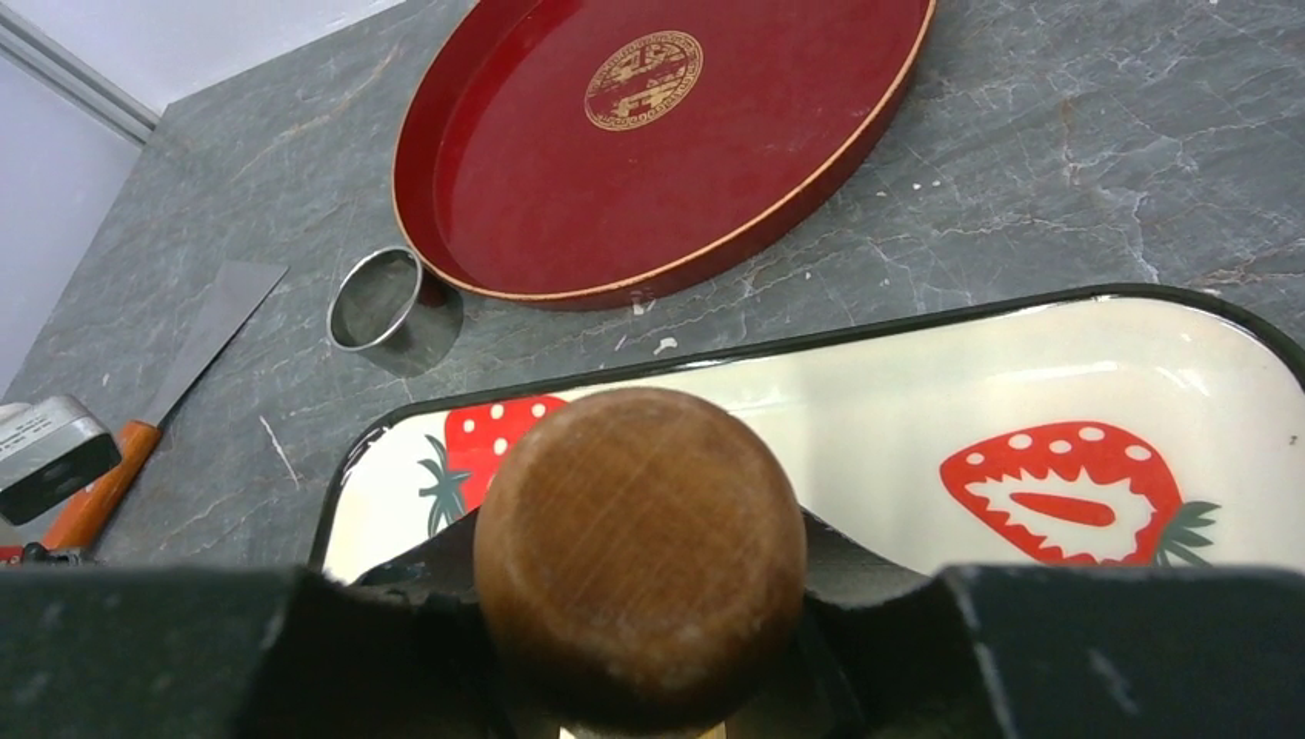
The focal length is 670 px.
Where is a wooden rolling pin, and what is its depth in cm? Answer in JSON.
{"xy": [640, 539], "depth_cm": 7.2}
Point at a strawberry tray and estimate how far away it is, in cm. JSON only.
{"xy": [1062, 427], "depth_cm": 19.9}
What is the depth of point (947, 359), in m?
0.22
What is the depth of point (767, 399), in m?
0.24
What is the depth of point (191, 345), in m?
0.45
